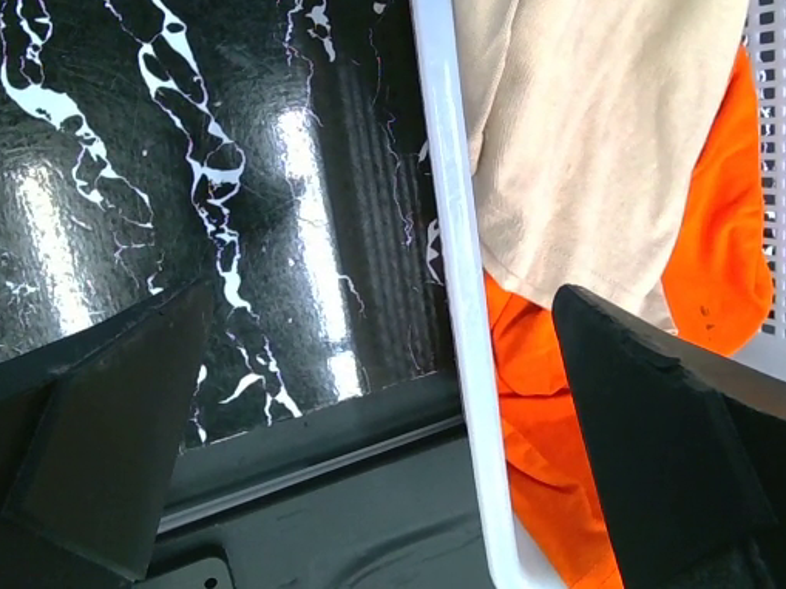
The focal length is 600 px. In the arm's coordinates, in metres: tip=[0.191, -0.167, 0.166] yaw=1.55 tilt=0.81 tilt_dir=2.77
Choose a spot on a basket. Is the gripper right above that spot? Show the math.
Basket: pixel (434, 156)
Where the gripper would land: (277, 226)
Gap right in the image ≈ 0.038 m
Gap up in the image ≈ 0.035 m
Image right, in the arm's axes = (cos(yaw), sin(yaw)) = (cos(1.55), sin(1.55)) = (0.021, 1.000)
Image up, in the arm's axes = (-sin(yaw), cos(yaw)) = (-1.000, 0.021)
Move = gap right · image right + gap up · image up = 0.038 · (0.021, 1.000) + 0.035 · (-1.000, 0.021) = (-0.034, 0.039) m
Goal = tip + move = (0.191, -0.167) + (-0.034, 0.039) = (0.157, -0.128) m
Length of the move = √((-0.034)² + 0.039²) = 0.052 m
Lined up (within 0.02 m)? 0.052 ≥ 0.02, so no
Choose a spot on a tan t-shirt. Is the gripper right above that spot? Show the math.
Tan t-shirt: pixel (589, 78)
Where the gripper would land: (277, 226)
Gap right in the image ≈ 0.131 m
Gap up in the image ≈ 0.071 m
Image right, in the arm's axes = (cos(yaw), sin(yaw)) = (cos(1.55), sin(1.55)) = (0.021, 1.000)
Image up, in the arm's axes = (-sin(yaw), cos(yaw)) = (-1.000, 0.021)
Move = gap right · image right + gap up · image up = 0.131 · (0.021, 1.000) + 0.071 · (-1.000, 0.021) = (-0.068, 0.132) m
Goal = tip + move = (0.191, -0.167) + (-0.068, 0.132) = (0.123, -0.035) m
Length of the move = √((-0.068)² + 0.132²) = 0.148 m
Lined up (within 0.02 m)? 0.148 ≥ 0.02, so no
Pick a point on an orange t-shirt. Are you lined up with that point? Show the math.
Orange t-shirt: pixel (728, 235)
Where the gripper would land: (277, 226)
Gap right in the image ≈ 0.255 m
Gap up in the image ≈ -0.009 m
Image right, in the arm's axes = (cos(yaw), sin(yaw)) = (cos(1.55), sin(1.55)) = (0.021, 1.000)
Image up, in the arm's axes = (-sin(yaw), cos(yaw)) = (-1.000, 0.021)
Move = gap right · image right + gap up · image up = 0.255 · (0.021, 1.000) + (-0.009) · (-1.000, 0.021) = (0.014, 0.255) m
Goal = tip + move = (0.191, -0.167) + (0.014, 0.255) = (0.205, 0.088) m
Length of the move = √(0.014² + 0.255²) = 0.255 m
Lined up (within 0.02 m)? 0.255 ≥ 0.02, so no
